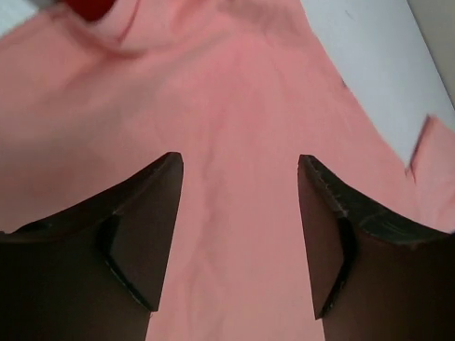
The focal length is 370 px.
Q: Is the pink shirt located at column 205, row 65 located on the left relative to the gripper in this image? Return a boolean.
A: True
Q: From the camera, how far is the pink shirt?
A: About 24.4 centimeters
